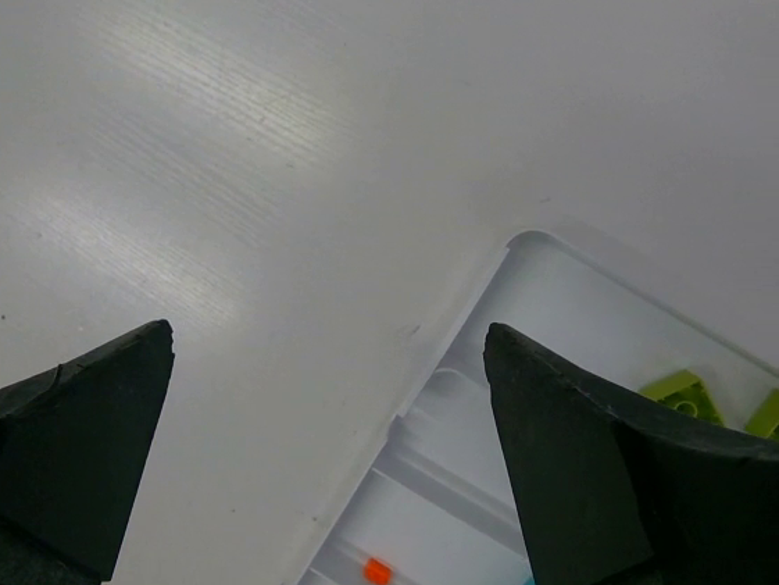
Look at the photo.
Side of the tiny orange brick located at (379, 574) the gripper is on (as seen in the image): left
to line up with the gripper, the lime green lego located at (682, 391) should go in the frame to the left.
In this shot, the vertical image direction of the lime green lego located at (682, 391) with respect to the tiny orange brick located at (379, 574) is up.
